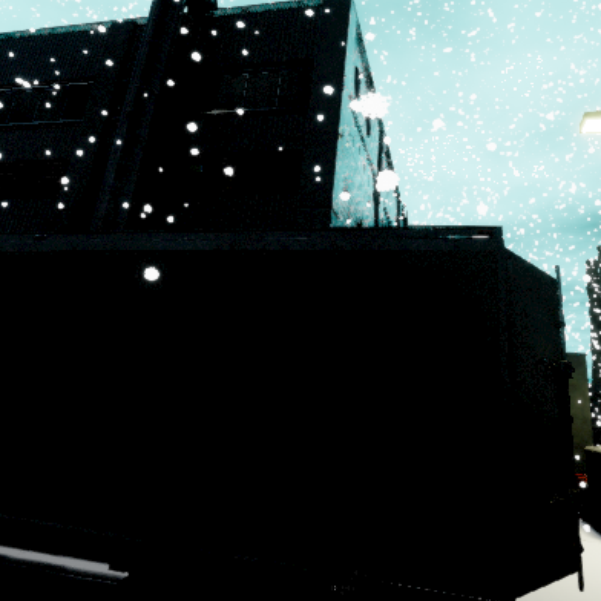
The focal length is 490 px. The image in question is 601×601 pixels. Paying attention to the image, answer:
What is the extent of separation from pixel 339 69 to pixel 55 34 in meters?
11.8

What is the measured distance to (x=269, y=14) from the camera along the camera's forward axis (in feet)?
51.2

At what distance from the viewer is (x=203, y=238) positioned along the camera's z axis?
5.04 m

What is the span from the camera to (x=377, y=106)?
5.07 ft

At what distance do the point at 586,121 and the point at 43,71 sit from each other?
18.5 m

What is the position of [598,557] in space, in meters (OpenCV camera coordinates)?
(5.59, 4.63, 9.44)

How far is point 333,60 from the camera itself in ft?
46.6

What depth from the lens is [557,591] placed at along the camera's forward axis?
24.0 feet

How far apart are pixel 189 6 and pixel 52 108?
607 cm

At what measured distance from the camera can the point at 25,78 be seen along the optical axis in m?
18.1

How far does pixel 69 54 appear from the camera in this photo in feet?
58.4

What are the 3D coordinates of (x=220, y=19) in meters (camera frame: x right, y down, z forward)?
(-2.79, -10.00, 16.19)

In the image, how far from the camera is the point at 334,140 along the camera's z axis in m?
13.6

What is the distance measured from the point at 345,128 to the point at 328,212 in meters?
3.27

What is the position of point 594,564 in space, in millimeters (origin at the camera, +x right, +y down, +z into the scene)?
(5149, 4456, 8855)

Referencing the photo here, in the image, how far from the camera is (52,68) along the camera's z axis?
17863mm

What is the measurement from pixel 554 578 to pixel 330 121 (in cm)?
1232

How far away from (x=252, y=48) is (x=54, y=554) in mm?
14297
